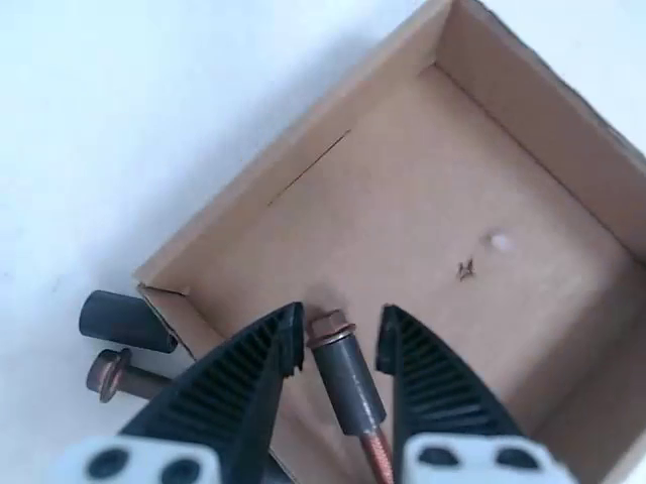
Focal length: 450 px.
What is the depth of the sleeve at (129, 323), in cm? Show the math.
Real size: about 1.8 cm
Edge pixels: (125, 345), (135, 298)
Size in the image = sqrt((135 - 125)^2 + (345 - 298)^2) = 48 px
Depth = focal length * real size / size in the image = 450 * 1.8 / 48 = 16.9 cm
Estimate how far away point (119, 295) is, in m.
0.18
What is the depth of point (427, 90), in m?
0.22
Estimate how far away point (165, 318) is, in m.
0.15
